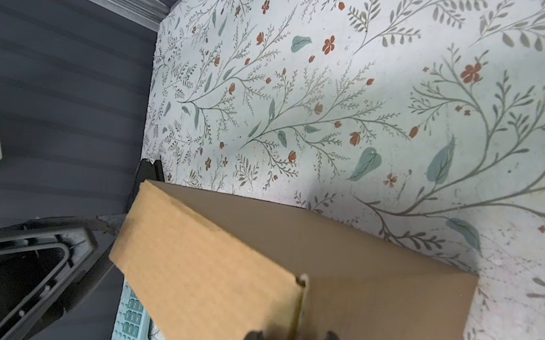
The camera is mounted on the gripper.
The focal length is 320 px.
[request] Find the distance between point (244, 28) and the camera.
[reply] 17.4 in.
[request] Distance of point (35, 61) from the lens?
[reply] 24.1 in.
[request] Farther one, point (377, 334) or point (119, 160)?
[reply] Point (119, 160).
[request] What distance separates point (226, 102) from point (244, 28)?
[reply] 3.9 in.
